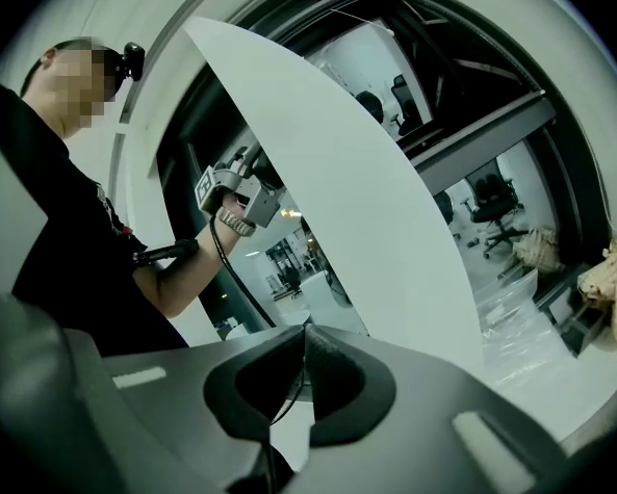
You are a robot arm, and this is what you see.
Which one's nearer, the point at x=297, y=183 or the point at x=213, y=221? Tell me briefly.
The point at x=297, y=183 is in front.

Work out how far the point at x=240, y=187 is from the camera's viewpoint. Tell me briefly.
That's 0.246 m.

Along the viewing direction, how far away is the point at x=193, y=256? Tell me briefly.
It's 0.264 m away.

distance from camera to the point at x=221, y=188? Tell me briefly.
Roughly 0.245 m from the viewpoint.

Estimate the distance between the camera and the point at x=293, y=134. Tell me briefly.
It's 0.119 m away.

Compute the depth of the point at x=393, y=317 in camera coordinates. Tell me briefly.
Around 0.105 m.

